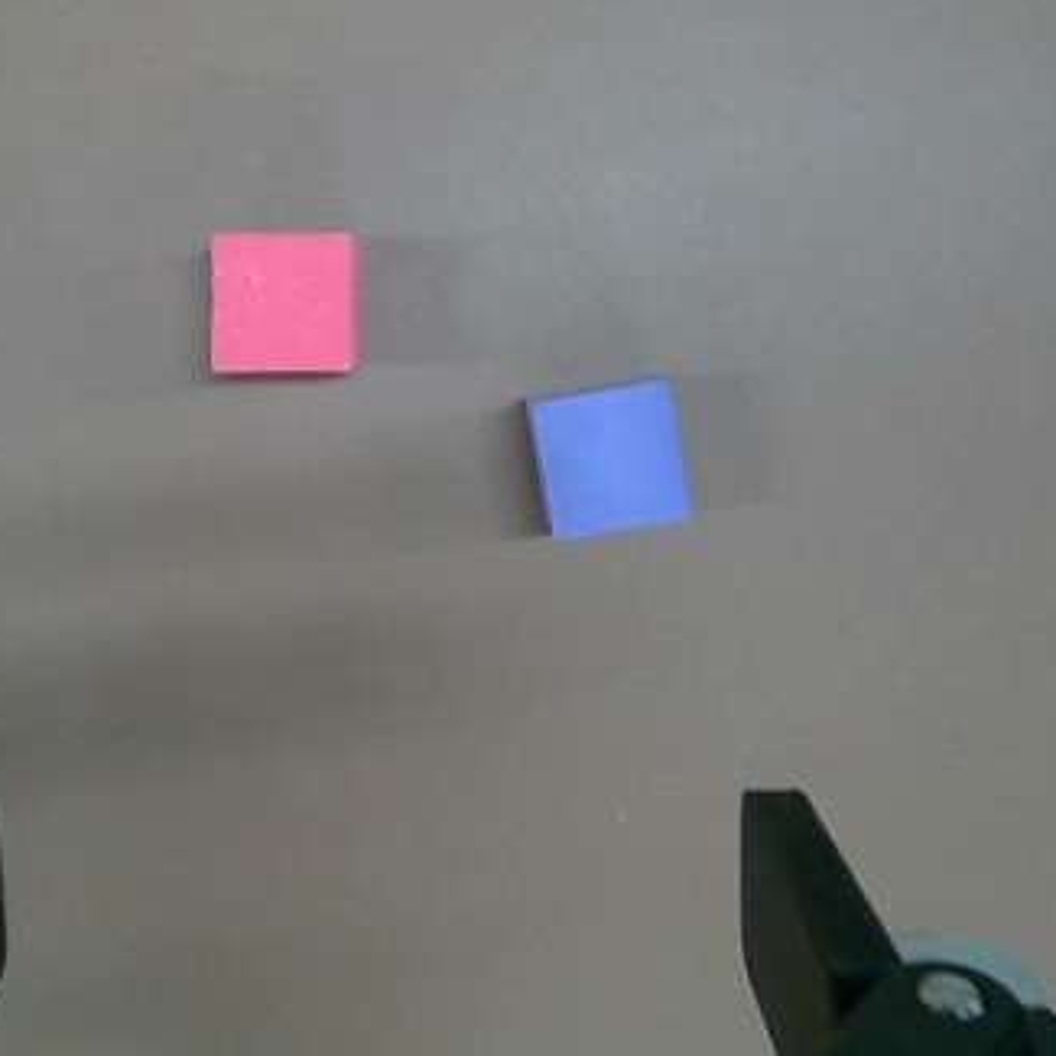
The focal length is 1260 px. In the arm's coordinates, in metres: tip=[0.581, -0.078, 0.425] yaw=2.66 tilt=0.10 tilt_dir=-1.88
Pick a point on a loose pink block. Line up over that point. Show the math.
Loose pink block: pixel (287, 300)
Going straight down, the gripper lands at: (441, 468)
Gap right in the image ≈ -0.063 m
Gap up in the image ≈ 0.079 m
Image right, in the arm's axes = (cos(yaw), sin(yaw)) = (cos(2.66), sin(2.66)) = (-0.886, 0.463)
Image up, in the arm's axes = (-sin(yaw), cos(yaw)) = (-0.463, -0.886)
Move = gap right × image right + gap up × image up = -0.063 × (-0.886, 0.463) + 0.079 × (-0.463, -0.886) = (0.019, -0.099) m
New position = tip + move = (0.581, -0.078) + (0.019, -0.099) = (0.600, -0.177) m
Length of the move = √(0.019² + (-0.099)²) = 0.101 m
Lined up before moving (within 0.02 m)? 0.101 ≥ 0.02, so no
